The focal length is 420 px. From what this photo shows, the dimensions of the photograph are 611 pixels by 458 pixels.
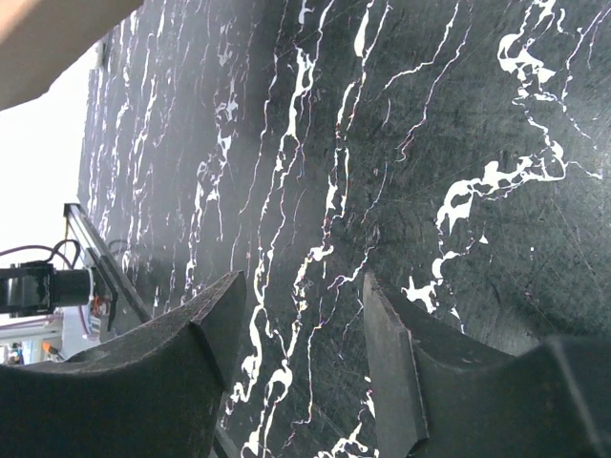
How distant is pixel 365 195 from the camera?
0.815ft

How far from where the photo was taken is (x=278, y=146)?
0.319m

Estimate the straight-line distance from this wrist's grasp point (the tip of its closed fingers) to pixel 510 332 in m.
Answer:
0.100

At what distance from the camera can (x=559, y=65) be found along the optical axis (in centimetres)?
16.5

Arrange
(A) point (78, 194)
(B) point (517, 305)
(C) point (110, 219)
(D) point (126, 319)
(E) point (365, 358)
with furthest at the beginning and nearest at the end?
1. (A) point (78, 194)
2. (C) point (110, 219)
3. (D) point (126, 319)
4. (E) point (365, 358)
5. (B) point (517, 305)

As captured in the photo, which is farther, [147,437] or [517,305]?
[517,305]

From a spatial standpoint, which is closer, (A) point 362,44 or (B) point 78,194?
(A) point 362,44

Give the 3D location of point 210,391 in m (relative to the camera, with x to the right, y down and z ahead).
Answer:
(-0.023, 0.039, 0.099)

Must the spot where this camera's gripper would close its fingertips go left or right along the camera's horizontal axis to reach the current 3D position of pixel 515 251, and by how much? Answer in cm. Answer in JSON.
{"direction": "right", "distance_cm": 9.4}

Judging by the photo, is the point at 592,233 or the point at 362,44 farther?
the point at 362,44

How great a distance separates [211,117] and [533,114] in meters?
0.307

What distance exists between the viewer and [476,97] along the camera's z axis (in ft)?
0.635

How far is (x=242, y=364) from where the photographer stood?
353 mm

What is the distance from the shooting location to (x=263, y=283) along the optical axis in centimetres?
33.0

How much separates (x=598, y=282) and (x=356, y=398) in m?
0.151

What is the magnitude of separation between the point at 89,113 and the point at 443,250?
81.9 cm

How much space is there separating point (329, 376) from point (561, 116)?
197 millimetres

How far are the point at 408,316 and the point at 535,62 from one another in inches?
5.50

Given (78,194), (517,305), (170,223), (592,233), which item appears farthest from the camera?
(78,194)

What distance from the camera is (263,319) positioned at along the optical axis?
32.9cm

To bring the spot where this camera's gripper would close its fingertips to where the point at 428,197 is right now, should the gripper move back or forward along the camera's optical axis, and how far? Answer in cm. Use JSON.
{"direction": "forward", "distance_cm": 6.4}

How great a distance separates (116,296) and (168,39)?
379 millimetres

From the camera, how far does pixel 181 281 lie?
0.456 metres

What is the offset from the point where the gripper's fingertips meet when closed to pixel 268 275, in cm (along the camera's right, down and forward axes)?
(-2.7, 1.7, 17.6)

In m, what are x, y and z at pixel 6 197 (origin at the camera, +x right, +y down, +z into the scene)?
(-0.608, -0.063, 0.861)

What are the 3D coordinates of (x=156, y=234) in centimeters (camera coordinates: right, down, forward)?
(-18.3, 0.7, 51.7)

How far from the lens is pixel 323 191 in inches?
10.96
